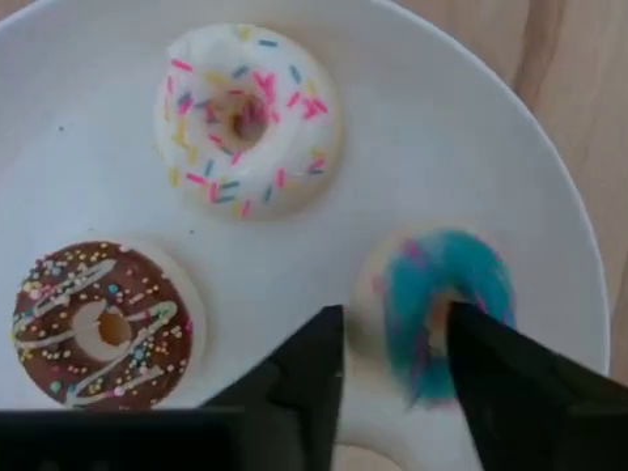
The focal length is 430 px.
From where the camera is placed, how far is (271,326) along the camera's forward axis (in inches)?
5.34

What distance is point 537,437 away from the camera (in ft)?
0.200

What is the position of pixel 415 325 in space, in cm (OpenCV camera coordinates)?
(2.8, 2.5, 11.5)

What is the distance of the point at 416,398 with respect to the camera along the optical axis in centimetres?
12.2

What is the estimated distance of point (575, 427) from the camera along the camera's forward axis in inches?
2.04

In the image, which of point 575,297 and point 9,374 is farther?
point 9,374

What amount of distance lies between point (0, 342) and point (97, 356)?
42 mm

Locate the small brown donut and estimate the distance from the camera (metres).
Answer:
[101,326], 0.117 metres

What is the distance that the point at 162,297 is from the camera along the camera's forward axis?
11.1 cm

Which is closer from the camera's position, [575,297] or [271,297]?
[575,297]

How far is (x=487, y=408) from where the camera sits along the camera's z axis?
79 millimetres

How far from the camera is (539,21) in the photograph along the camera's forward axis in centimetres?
13.2

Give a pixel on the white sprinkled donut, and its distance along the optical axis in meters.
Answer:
[245, 118], 0.119 meters

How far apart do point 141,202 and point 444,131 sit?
0.092m

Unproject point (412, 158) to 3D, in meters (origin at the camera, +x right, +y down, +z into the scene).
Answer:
(0.030, -0.023, 0.125)

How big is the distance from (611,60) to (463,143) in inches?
2.61

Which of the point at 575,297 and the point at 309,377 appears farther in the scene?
the point at 575,297

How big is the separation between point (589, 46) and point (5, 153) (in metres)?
0.181

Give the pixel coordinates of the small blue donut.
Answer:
(440, 314)

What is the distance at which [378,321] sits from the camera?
0.395 ft
